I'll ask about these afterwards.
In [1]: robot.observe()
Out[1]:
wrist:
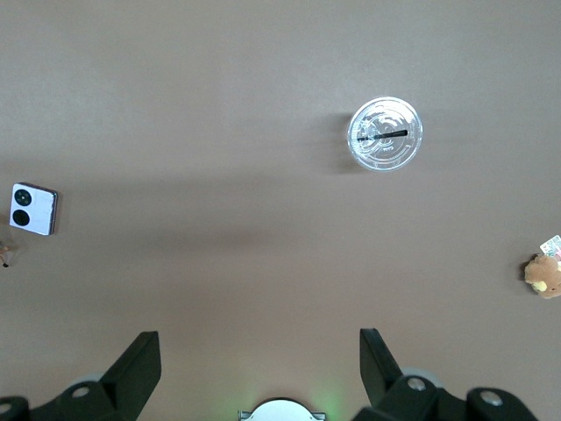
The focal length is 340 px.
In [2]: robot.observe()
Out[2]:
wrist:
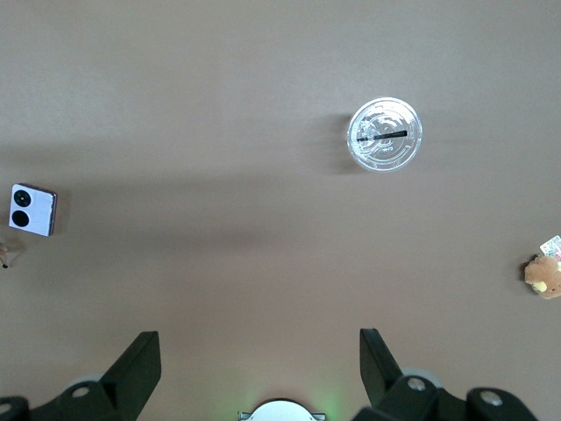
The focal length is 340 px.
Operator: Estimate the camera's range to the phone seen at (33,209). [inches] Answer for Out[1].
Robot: 24.5
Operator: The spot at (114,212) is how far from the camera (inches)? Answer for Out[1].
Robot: 25.1
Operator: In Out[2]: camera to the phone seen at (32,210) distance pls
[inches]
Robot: 24.5
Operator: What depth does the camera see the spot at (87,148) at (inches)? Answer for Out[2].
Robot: 24.0
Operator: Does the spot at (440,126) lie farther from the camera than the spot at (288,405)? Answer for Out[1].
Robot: no
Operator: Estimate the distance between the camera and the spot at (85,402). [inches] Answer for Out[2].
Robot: 3.9
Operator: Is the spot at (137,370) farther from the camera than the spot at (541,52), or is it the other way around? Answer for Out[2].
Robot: spot at (541,52)
